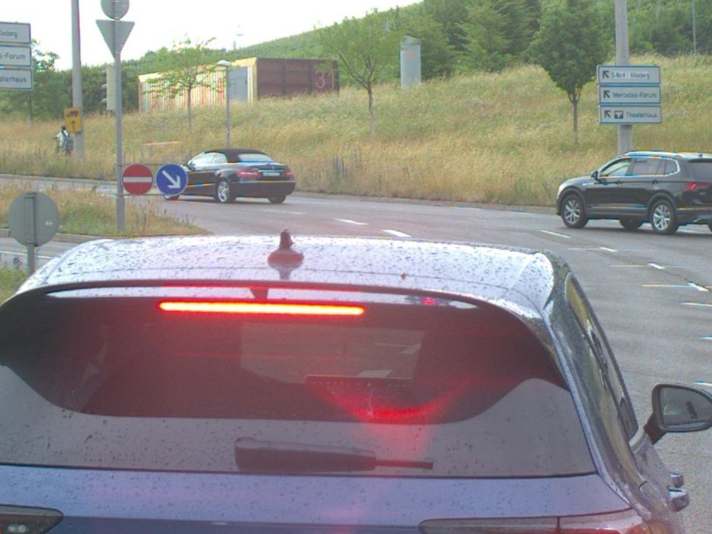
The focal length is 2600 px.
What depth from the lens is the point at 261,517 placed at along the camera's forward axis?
4701mm

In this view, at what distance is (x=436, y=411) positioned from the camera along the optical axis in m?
4.87

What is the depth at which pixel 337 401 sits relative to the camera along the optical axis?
486cm

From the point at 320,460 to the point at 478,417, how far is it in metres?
0.30

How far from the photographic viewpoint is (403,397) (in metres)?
4.88

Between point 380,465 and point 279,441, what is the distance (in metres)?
0.19

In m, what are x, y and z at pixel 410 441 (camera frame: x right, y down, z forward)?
(0.11, 0.34, 5.11)

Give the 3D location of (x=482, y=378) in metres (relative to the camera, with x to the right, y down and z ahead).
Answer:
(0.24, 0.21, 4.94)

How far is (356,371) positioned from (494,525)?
1.43 feet

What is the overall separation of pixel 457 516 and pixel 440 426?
201mm

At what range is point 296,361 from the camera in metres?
4.98

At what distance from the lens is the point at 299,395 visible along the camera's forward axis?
15.7ft

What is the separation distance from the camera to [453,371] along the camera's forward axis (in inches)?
195

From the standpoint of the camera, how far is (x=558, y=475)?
4656 mm

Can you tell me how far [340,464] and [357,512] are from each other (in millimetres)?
125

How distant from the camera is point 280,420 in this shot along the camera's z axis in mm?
4926

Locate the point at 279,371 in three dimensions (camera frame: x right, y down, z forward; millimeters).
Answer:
(-144, 195, 4892)

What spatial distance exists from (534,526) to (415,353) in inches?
18.0
